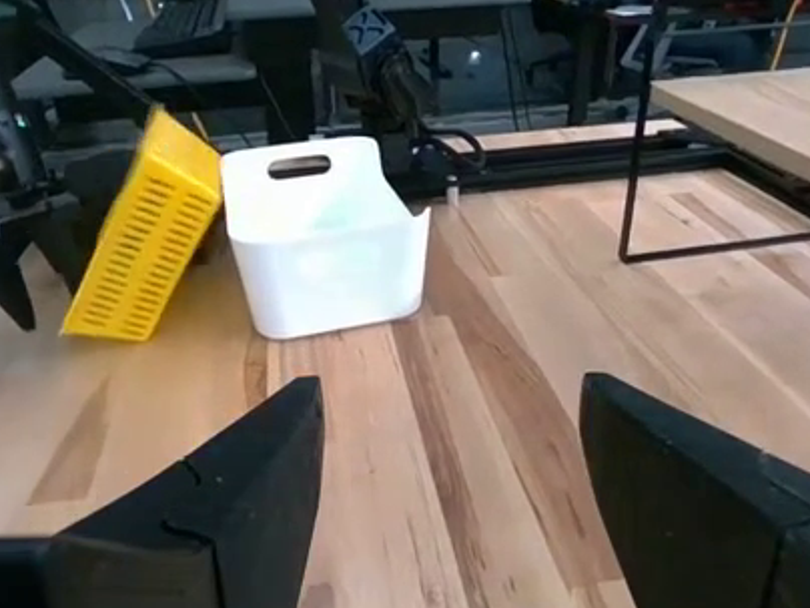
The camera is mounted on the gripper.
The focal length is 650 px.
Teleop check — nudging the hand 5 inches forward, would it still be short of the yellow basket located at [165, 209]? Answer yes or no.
Yes.
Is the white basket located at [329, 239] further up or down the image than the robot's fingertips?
Up.
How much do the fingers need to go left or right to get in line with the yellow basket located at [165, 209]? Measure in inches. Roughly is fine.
Left 6 inches.
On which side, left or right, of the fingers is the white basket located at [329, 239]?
Left.
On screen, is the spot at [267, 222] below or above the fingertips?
Above.
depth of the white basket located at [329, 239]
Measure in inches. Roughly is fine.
~16 inches.
